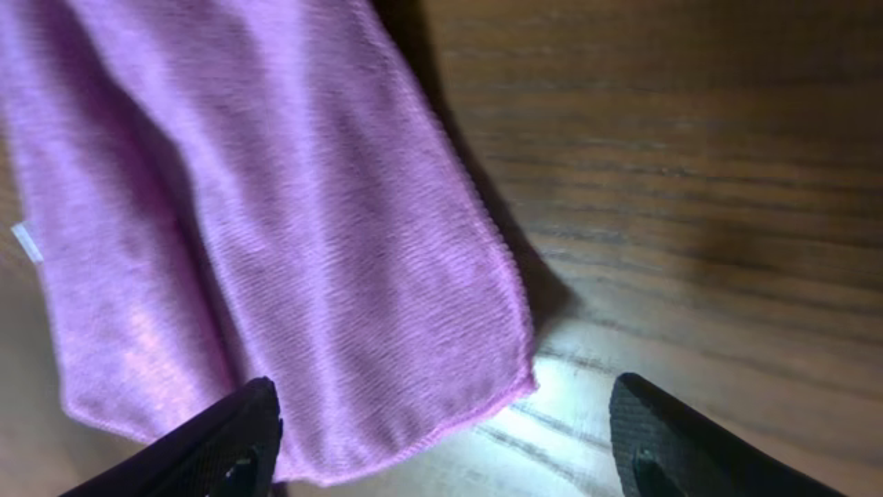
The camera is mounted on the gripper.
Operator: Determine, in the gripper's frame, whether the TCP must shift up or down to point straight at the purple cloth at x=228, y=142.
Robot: up
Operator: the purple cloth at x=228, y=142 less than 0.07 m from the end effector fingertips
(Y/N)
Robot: N
